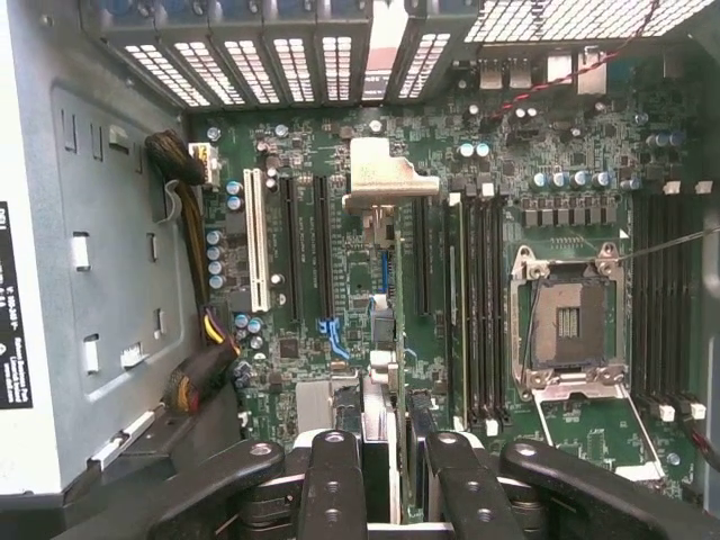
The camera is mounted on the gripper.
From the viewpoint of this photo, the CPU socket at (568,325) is 28.9cm away.
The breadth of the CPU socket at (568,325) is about 7.7cm.
